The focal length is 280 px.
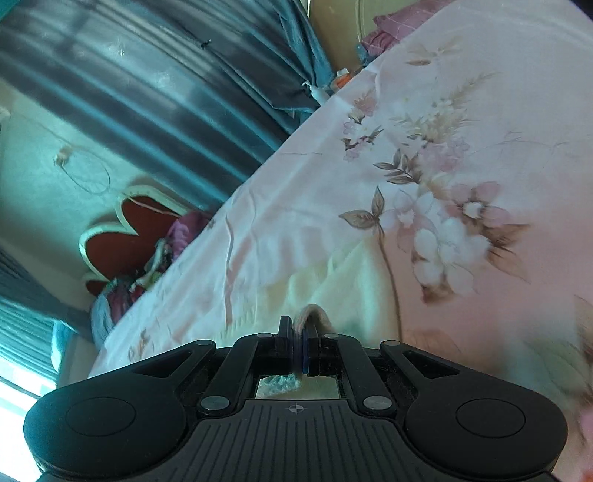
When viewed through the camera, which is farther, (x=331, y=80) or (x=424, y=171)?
(x=331, y=80)

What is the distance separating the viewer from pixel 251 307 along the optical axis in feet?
0.984

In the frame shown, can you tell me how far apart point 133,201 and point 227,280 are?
157.3cm

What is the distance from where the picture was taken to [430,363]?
7.4cm

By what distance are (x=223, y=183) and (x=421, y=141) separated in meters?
1.453

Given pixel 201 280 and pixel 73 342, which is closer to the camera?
pixel 201 280

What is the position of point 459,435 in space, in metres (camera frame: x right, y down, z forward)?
(0.034, 0.038, 0.042)

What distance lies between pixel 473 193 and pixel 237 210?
330 millimetres

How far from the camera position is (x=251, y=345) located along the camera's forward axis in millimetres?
92

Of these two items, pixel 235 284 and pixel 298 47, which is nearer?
pixel 235 284

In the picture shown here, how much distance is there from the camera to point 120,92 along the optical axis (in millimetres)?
1024

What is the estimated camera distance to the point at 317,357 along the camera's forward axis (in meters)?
0.094

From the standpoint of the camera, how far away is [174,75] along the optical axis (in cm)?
105.2

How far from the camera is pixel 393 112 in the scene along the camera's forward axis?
0.265m

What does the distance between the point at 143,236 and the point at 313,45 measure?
5.226ft

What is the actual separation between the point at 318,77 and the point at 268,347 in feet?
4.542

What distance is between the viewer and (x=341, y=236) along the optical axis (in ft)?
0.825

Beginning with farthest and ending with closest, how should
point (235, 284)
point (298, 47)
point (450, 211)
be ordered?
point (298, 47), point (235, 284), point (450, 211)

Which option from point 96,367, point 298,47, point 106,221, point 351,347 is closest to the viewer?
point 351,347

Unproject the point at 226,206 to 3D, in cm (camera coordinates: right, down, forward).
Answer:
(-12.4, -8.8, 47.3)

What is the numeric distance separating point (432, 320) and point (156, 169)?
1625 millimetres

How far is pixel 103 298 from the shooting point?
1724mm

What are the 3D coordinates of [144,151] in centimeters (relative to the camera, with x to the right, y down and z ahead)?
(-84.9, -58.8, 130.2)
